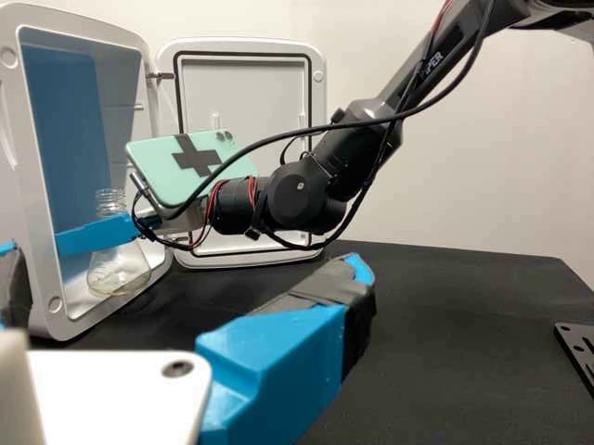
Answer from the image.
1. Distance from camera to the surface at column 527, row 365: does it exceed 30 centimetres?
yep
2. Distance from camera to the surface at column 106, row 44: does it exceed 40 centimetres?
yep
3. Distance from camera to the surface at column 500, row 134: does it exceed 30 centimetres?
yep
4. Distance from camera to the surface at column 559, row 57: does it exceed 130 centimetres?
nope
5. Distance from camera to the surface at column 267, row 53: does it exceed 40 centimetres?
yep
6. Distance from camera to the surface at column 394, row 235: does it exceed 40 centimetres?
yep
